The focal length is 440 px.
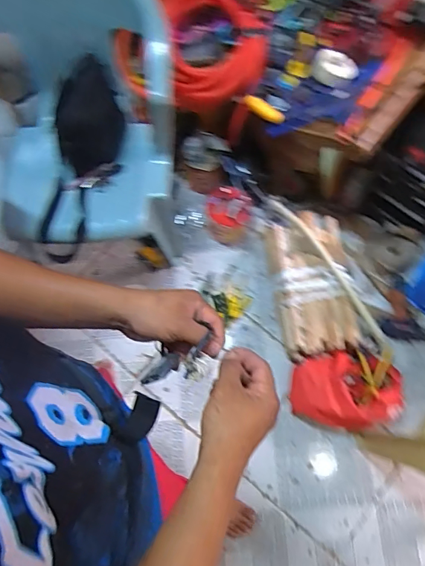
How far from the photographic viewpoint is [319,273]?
1362mm

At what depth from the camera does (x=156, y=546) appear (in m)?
0.396

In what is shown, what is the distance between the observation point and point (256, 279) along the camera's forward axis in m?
1.535

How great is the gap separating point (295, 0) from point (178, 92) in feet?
1.295

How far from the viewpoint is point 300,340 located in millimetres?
1346

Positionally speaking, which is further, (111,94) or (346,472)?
(346,472)

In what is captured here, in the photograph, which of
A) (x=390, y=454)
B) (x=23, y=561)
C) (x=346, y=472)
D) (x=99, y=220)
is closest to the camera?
(x=23, y=561)

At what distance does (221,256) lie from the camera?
5.107 ft

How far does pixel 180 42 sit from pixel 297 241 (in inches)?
27.36

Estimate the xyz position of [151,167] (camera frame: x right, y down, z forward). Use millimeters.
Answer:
(-167, -315, 1194)

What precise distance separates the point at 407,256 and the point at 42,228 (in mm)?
1176

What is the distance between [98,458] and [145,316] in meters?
0.174

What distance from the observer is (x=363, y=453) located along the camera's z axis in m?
1.379

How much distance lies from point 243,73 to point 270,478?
1186mm

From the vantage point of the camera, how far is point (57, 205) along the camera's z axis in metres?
1.190

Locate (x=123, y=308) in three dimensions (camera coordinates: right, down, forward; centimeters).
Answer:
(-10.4, 2.9, 51.2)

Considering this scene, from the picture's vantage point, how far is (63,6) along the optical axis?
1.108 meters

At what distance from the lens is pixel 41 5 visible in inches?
44.45

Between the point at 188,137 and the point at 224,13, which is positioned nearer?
the point at 224,13

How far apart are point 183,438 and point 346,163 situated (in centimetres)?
103.7

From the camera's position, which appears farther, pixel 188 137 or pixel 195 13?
pixel 188 137

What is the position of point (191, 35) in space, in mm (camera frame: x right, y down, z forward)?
(-64, -745, 1316)

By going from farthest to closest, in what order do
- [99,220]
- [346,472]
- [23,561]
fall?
[346,472] > [99,220] > [23,561]
